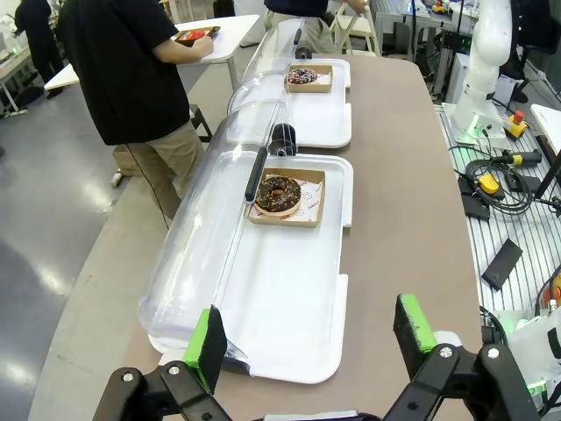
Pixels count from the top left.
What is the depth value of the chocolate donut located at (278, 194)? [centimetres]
61.6 centimetres.

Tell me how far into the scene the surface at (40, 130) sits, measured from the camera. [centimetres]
268.1 centimetres.

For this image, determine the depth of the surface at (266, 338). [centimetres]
46.9 centimetres.

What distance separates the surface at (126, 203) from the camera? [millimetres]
1906 millimetres.

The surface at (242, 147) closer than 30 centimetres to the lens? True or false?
False.

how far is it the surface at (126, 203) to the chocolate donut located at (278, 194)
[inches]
64.0 inches.

